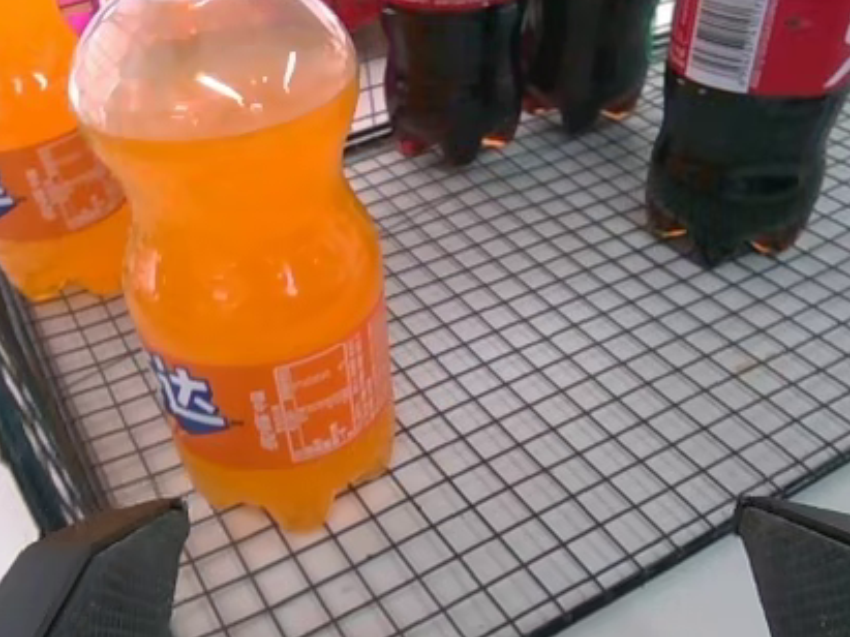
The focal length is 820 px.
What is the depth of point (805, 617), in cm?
8.8
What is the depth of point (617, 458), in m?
0.24
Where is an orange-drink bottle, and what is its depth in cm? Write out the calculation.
Location: (251, 255)
Endpoints: (126, 250), (370, 218)
Size in pixels = √((370 − 126)² + (250 − 218)²) = 246 px
Physical size ≈ 5.6 cm
Depth = focal length × physical size / size in pixels = 820 × 5.6 / 246 = 18.7 cm
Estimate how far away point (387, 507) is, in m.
0.24
